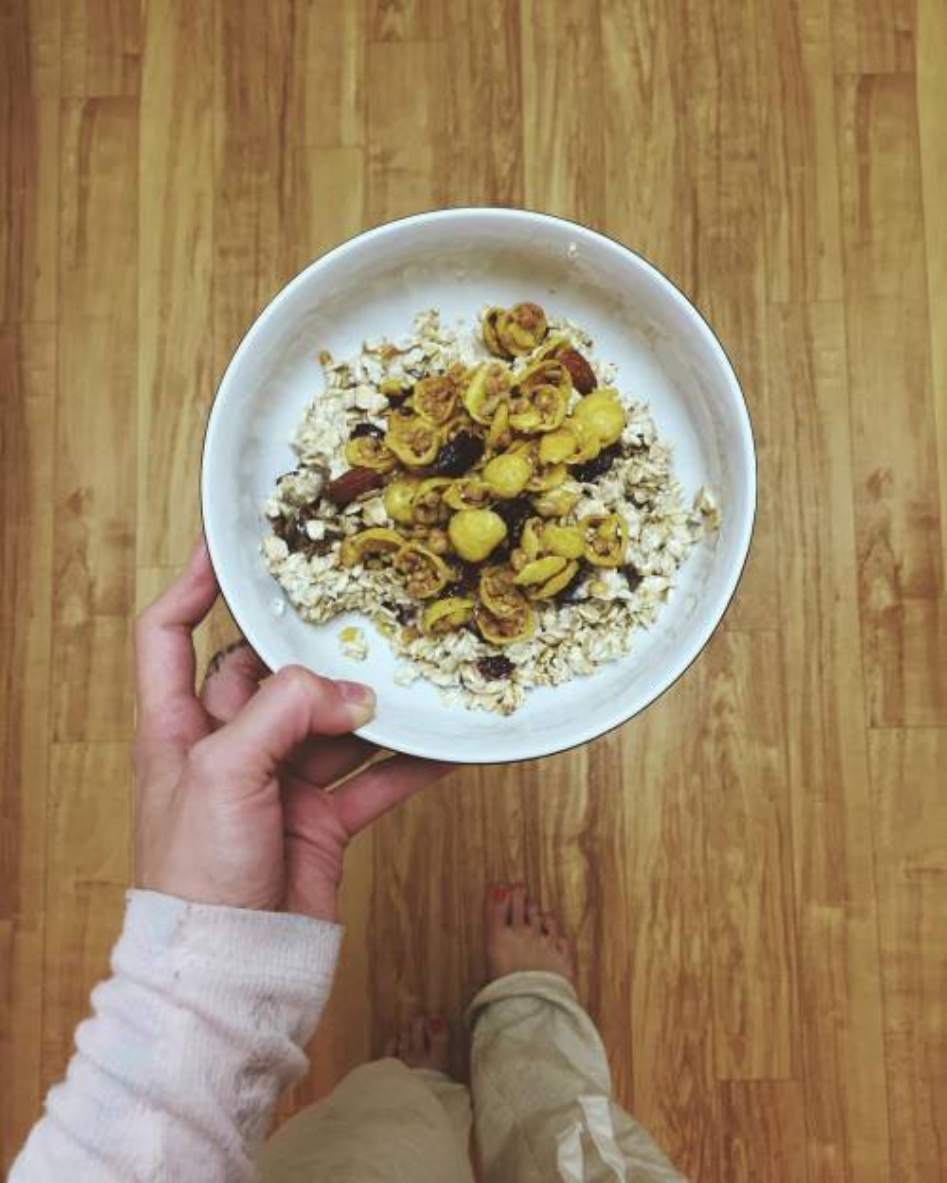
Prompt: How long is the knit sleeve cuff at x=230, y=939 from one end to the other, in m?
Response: Maybe 0.063 meters.

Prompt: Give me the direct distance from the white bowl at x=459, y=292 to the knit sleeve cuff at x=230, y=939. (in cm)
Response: It comes to 21.8 centimeters.

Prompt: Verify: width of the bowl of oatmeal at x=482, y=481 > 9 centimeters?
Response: yes

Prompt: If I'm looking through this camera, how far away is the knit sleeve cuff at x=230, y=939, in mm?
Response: 486 millimeters from the camera.

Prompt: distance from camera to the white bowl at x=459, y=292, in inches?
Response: I'd estimate 21.5 inches.

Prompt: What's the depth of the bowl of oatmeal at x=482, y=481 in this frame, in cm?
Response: 51.2 centimeters, roughly.

